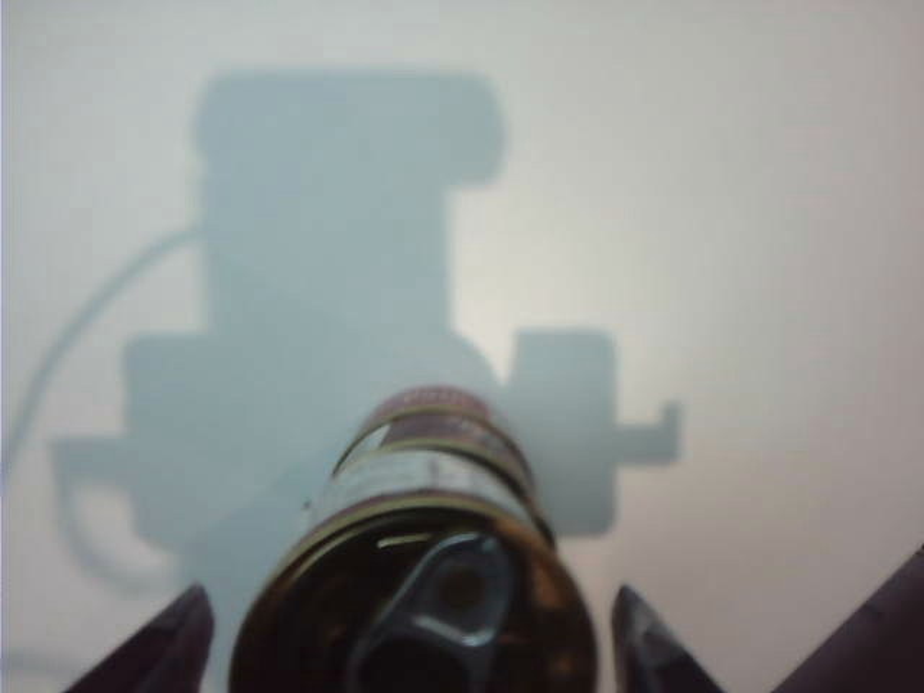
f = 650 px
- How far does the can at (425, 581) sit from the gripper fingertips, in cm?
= 0.7
